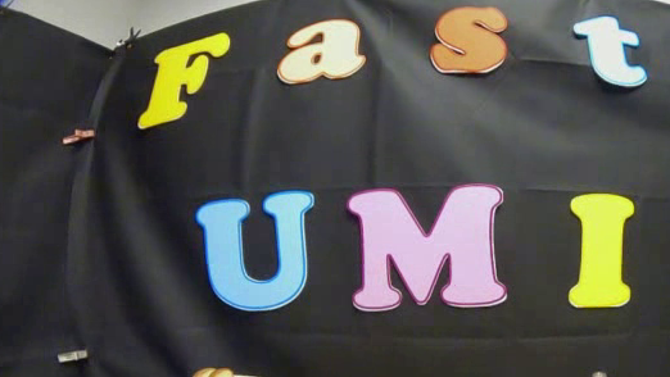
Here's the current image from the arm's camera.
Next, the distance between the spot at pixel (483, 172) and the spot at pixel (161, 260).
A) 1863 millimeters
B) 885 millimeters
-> B
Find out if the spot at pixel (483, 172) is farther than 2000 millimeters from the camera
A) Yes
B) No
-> B
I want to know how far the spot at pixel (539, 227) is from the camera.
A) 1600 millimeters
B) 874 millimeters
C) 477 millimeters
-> B
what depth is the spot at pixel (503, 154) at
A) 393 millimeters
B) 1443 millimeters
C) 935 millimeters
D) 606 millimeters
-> C
